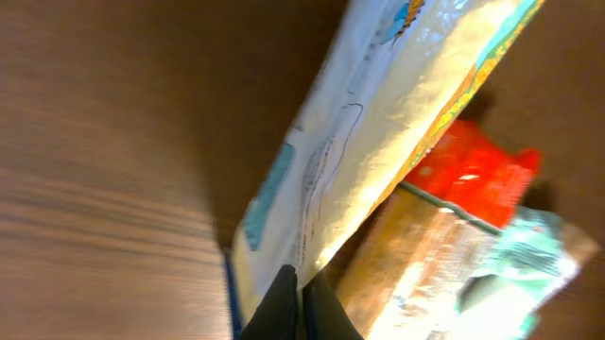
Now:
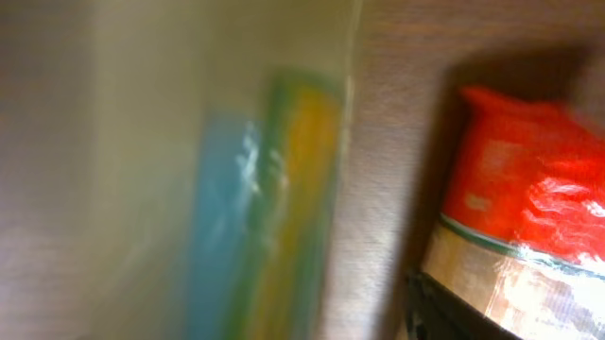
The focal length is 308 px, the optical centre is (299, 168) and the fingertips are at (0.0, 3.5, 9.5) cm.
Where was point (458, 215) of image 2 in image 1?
[413, 180]
